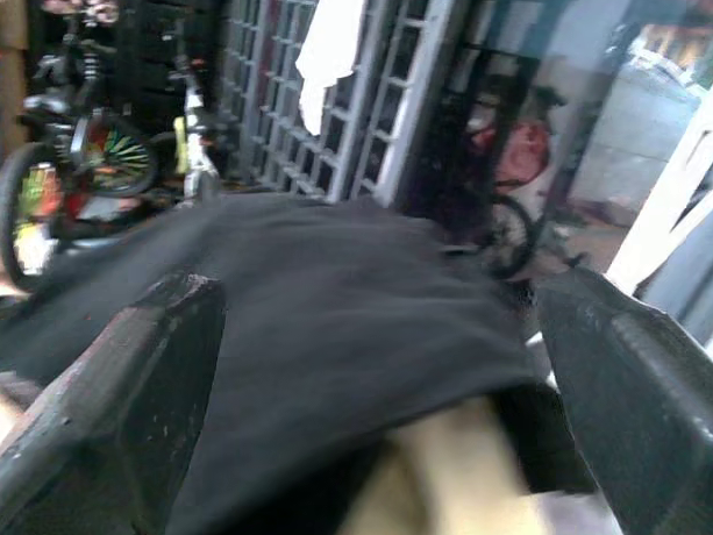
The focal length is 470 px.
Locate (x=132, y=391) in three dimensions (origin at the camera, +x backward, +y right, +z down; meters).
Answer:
(-0.061, -0.030, 0.016)

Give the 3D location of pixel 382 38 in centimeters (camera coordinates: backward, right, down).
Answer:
(-108.3, 5.8, -53.7)

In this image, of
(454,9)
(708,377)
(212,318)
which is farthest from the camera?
(454,9)

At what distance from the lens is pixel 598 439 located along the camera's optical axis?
0.265 ft

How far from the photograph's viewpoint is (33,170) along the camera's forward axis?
1.018 metres

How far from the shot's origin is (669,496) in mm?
64

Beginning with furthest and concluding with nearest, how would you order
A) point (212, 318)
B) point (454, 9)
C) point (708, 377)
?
point (454, 9) > point (212, 318) > point (708, 377)

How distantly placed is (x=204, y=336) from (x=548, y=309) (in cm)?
7.0

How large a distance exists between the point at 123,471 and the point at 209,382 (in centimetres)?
3.4

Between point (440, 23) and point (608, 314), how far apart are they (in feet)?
3.506

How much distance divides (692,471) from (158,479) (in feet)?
0.240

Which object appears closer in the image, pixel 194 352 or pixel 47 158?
pixel 194 352

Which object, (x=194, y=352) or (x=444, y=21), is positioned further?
(x=444, y=21)

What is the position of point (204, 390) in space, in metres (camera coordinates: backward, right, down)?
(-0.091, -0.030, 0.024)

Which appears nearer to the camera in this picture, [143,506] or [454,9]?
[143,506]

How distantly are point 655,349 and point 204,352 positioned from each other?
0.075m

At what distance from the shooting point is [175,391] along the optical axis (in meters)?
0.074

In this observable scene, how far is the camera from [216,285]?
96 millimetres

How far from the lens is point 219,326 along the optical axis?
0.324 ft

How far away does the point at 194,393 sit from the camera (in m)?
0.085

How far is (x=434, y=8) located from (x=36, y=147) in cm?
92.3

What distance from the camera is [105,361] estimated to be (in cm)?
6.5

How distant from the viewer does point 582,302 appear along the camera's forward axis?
0.272 ft
